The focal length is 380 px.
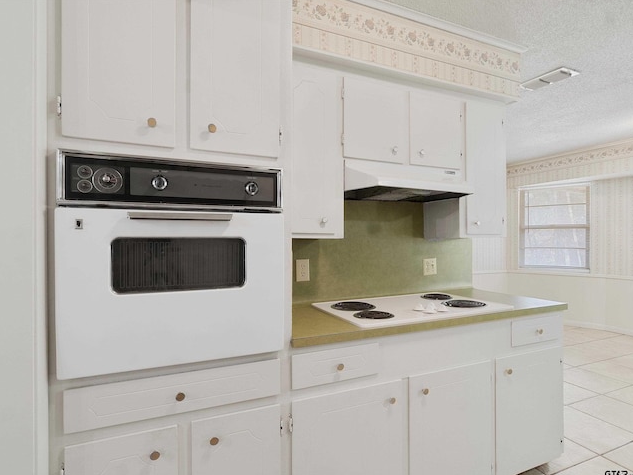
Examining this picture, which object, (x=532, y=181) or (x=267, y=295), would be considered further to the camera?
(x=532, y=181)

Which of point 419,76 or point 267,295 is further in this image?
point 419,76

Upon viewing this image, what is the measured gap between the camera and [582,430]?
2.63m

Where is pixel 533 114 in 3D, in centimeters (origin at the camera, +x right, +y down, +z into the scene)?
(217, -123, 374)

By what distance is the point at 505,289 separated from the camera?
6.59m

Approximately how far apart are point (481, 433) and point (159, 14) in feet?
7.45

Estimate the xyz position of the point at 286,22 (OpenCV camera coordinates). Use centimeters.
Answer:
(-12, -83, 144)

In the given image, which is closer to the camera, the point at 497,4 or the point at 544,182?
the point at 497,4

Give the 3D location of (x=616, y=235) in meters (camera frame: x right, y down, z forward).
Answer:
(4.26, -0.03, 5.32)

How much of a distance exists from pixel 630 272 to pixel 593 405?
3.16 metres

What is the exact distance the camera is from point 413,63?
7.20 feet

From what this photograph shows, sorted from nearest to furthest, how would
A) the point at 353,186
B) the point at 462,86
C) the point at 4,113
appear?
1. the point at 4,113
2. the point at 353,186
3. the point at 462,86

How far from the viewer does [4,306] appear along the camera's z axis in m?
0.93

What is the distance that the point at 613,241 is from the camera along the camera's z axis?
17.6 ft

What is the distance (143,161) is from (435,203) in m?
1.91

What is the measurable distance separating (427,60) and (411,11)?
0.92 feet

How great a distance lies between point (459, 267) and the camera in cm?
276

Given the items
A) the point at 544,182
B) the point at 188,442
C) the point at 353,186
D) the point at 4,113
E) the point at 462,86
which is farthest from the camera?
the point at 544,182

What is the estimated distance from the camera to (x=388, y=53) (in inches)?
83.4

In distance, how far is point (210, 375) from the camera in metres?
1.30

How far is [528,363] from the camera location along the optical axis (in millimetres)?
2043

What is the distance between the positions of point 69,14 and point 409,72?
1.68 meters

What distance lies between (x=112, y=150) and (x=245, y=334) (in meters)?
0.74
